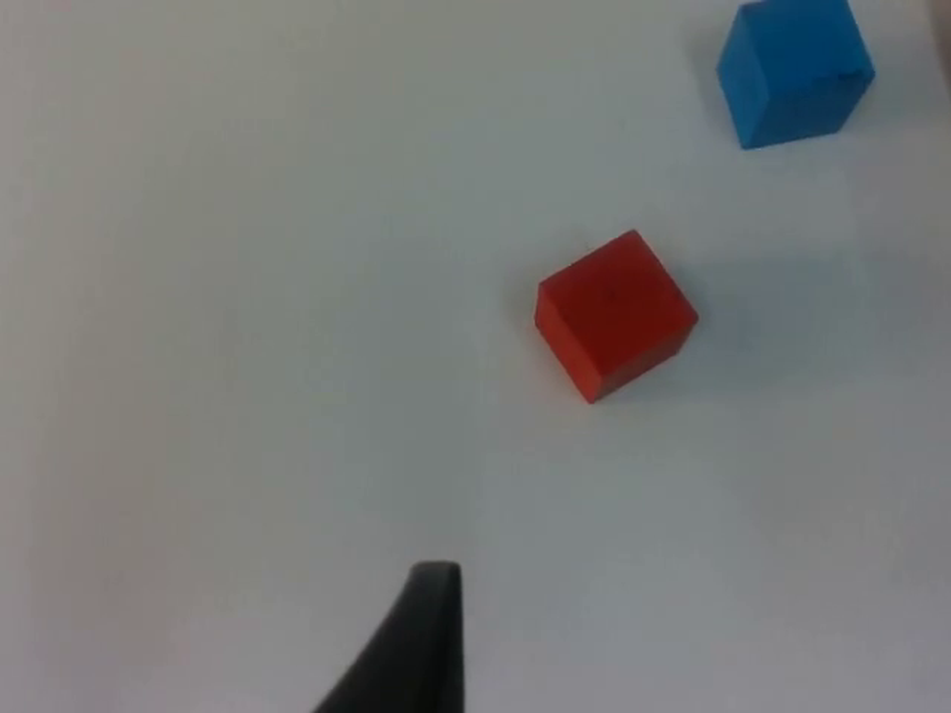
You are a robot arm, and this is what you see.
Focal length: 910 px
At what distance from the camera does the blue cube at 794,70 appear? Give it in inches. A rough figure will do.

Roughly 16 in.

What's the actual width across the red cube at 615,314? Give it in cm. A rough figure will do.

Around 6 cm across.

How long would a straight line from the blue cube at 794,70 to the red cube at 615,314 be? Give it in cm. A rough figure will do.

About 14 cm apart.

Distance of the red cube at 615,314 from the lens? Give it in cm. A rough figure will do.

Estimated at 38 cm.

